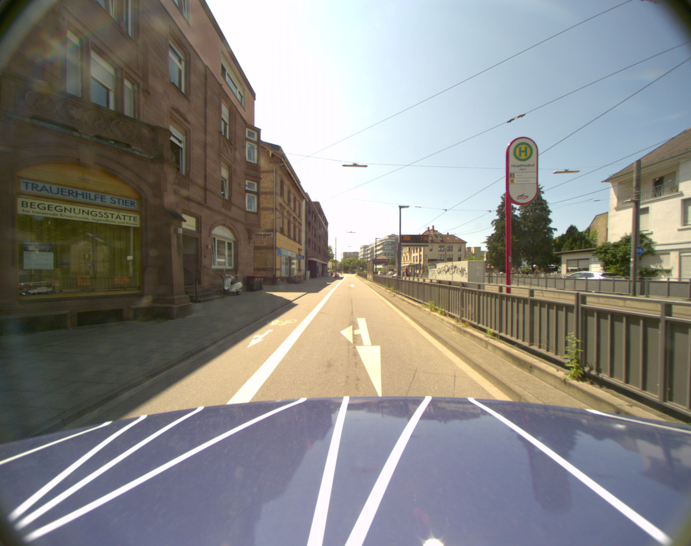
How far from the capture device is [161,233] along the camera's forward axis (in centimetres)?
691

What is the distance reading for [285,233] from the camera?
26811 millimetres

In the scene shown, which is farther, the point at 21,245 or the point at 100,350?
the point at 21,245

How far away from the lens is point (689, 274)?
58.3ft

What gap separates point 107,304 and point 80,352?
7.42 ft

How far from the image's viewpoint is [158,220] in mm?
6891

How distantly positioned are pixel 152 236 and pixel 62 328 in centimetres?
286

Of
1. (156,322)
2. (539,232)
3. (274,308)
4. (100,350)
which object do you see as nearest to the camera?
(100,350)

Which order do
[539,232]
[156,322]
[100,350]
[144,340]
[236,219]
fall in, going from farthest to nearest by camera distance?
[539,232] > [236,219] > [156,322] > [144,340] > [100,350]

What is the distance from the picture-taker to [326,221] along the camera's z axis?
70863 mm

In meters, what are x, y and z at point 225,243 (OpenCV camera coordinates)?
(-7.19, -1.89, 14.41)

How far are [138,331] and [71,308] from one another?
153 cm

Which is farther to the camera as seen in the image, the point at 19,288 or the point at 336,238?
the point at 336,238

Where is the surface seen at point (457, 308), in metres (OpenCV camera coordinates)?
(2.62, 0.78, 5.75)

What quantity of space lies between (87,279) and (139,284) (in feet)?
3.64

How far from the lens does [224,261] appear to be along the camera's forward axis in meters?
14.3

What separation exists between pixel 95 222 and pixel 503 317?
950 centimetres

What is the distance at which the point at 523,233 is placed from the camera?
43.2 meters

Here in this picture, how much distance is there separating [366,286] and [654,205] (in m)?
24.5

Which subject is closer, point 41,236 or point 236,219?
point 41,236

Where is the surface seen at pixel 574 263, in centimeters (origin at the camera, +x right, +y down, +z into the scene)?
(2529, -132, 2695)

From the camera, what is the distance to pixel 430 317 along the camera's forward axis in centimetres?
696

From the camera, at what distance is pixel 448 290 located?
6270 millimetres
